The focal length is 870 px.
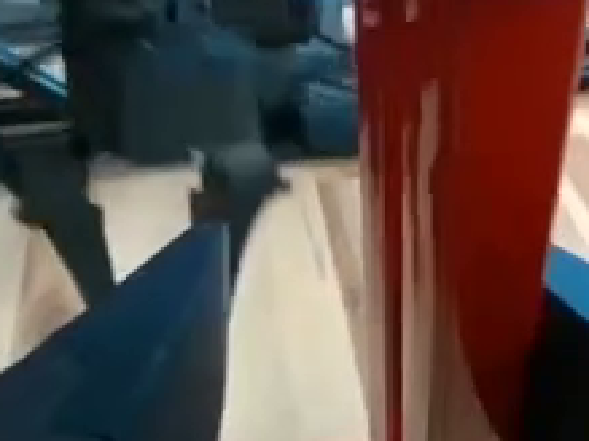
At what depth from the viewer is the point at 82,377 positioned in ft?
0.226

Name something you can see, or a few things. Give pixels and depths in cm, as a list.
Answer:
- lamp (447, 38): 6.9 cm

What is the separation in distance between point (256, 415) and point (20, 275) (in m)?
0.227

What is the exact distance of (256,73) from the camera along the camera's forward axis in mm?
305

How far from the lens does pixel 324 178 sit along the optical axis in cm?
73.9

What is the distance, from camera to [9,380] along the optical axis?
0.225 ft

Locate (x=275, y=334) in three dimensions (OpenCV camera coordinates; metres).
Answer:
(-0.013, 0.078, 0.622)

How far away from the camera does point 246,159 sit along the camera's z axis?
0.349 metres

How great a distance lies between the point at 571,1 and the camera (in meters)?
0.064

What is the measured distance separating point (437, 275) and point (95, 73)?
0.836 feet

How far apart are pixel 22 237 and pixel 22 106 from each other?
0.152 m

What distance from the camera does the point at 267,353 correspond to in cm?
61.1

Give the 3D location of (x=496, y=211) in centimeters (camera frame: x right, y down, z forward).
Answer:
(1.8, -0.1, 7.6)

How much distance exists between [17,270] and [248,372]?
8.21 inches

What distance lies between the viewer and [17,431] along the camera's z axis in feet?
0.200
